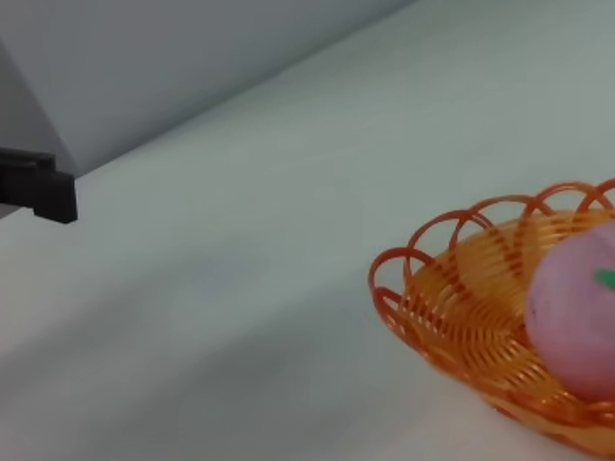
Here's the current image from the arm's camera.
### what is distance between the basket near (600, 317) and pixel (205, 88)
Report lengths in inches.
22.4

### what is distance between pixel (424, 185) and pixel (222, 82)
Report lengths in inches.
12.8

### what is distance between pixel (310, 297) and pixel (168, 177)
Report lengths in inches.
10.4

### what is distance between pixel (34, 282) and pixel (353, 65)
Report lengths in inches.
11.4

### Which is nearer to the camera, would you say: the basket near (600, 317) or pixel (310, 297)?
basket near (600, 317)

